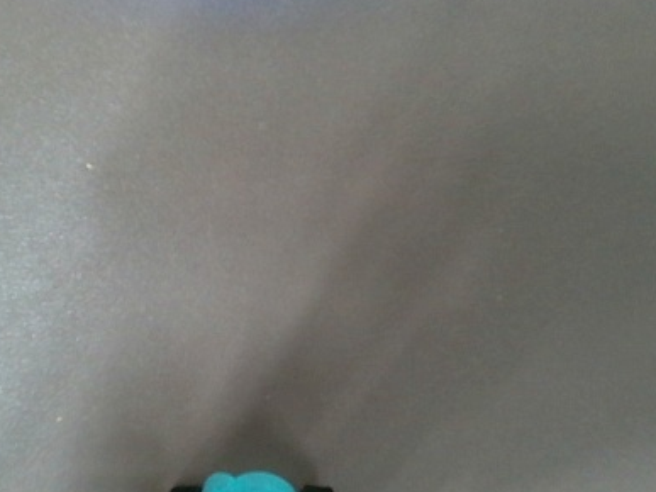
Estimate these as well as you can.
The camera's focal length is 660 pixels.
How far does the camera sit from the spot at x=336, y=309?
15.3 cm

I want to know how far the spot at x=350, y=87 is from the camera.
15.0 cm

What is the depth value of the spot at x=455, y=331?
15.7 cm

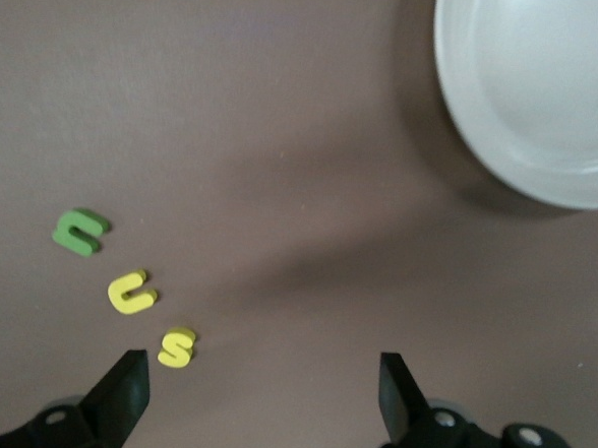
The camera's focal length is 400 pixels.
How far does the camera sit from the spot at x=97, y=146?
22.0 cm

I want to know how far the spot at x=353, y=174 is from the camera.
23.2 cm

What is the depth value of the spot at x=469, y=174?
23.5 cm

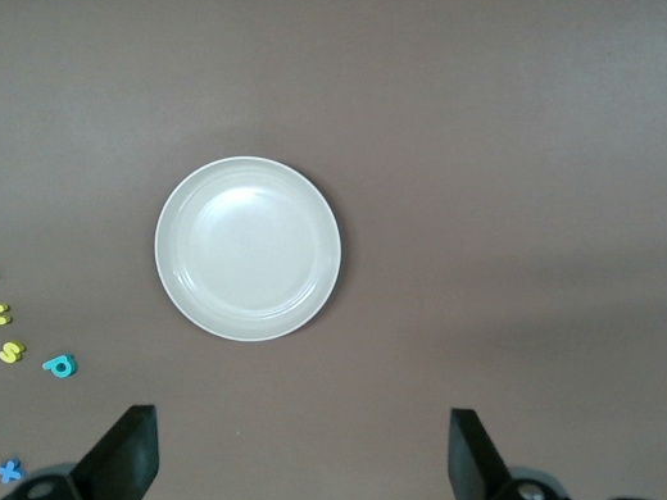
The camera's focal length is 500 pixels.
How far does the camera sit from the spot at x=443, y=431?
57.3 cm

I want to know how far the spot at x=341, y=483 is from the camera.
58.9 cm

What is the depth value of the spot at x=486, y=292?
54.8 cm

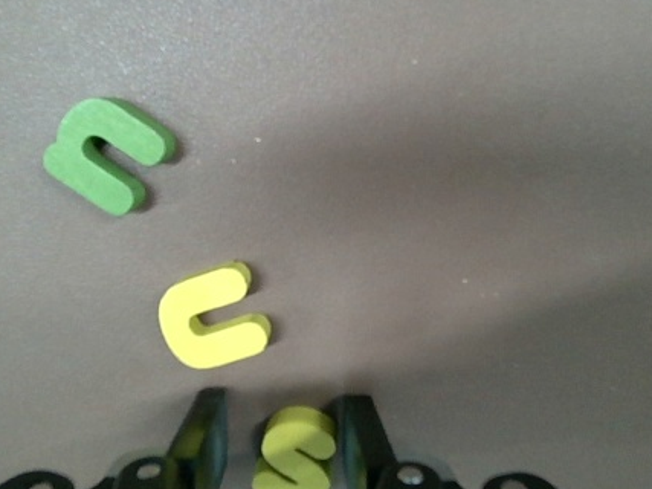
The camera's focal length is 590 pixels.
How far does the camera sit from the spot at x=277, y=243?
14.8 cm

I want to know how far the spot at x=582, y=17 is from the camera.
13.3 cm

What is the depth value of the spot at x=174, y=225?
14.9 cm

